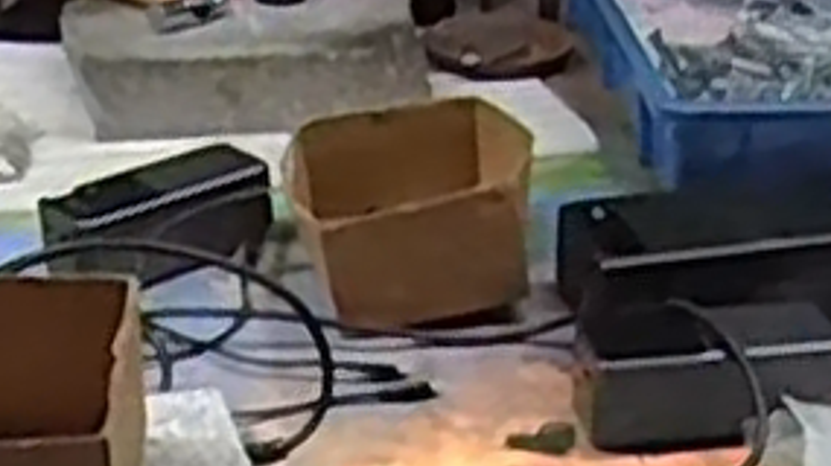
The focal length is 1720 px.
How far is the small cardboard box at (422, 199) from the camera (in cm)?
99.7
